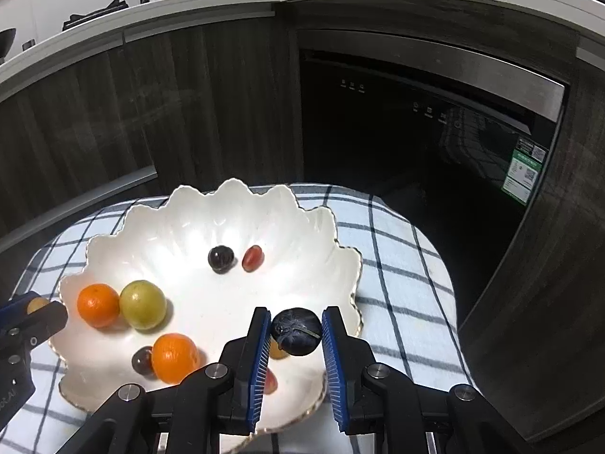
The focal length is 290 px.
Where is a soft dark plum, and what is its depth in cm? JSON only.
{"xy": [296, 330], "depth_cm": 10.7}
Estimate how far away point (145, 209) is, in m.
0.310
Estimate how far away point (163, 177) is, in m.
0.683
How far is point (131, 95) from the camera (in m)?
0.520
